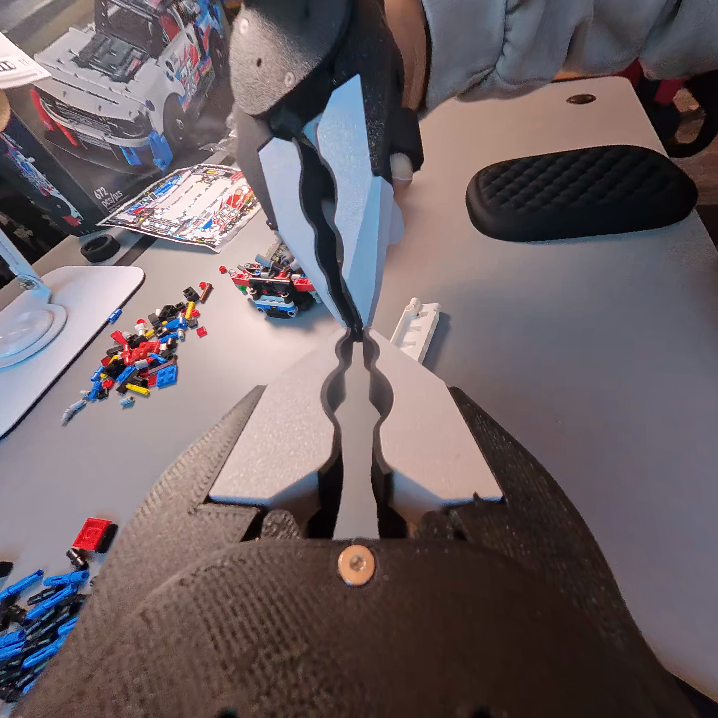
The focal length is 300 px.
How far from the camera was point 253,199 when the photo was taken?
0.410 m

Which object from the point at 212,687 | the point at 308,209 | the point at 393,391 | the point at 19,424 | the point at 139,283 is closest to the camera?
the point at 212,687

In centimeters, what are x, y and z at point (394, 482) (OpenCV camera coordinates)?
(0.8, 2.9, 6.9)

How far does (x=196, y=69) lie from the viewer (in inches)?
19.07

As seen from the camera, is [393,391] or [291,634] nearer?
[291,634]

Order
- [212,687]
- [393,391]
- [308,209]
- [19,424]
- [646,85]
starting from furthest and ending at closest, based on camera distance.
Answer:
1. [646,85]
2. [19,424]
3. [308,209]
4. [393,391]
5. [212,687]

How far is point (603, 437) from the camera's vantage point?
0.175 m

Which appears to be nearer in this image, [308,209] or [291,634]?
[291,634]

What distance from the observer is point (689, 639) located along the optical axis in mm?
125

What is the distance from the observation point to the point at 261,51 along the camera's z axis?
140mm

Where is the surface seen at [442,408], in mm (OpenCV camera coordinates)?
(24, 15, 88)

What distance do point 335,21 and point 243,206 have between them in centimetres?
32.5

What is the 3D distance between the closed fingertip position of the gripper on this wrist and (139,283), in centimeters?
32.1

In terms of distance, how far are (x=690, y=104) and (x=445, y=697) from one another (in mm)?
2800

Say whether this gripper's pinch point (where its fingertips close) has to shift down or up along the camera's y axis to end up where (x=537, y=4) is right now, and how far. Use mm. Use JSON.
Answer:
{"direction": "up", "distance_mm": 180}

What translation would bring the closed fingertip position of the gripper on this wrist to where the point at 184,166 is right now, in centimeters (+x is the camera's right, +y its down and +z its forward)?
(-29.5, -31.3, 35.9)

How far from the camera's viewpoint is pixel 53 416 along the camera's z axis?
0.255 m

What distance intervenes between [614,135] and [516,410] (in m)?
0.392

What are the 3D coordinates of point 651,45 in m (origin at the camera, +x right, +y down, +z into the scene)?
(0.186, -0.200, 0.192)

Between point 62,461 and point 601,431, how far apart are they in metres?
0.372

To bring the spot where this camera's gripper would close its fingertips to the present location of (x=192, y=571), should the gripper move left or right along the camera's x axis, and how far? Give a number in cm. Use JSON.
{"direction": "left", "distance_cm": 2.8}

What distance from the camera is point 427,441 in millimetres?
77

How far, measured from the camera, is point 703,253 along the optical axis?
238mm

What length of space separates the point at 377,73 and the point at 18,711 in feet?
0.603

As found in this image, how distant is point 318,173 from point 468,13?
0.128m

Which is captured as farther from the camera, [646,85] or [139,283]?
[646,85]

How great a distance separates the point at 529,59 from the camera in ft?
0.604
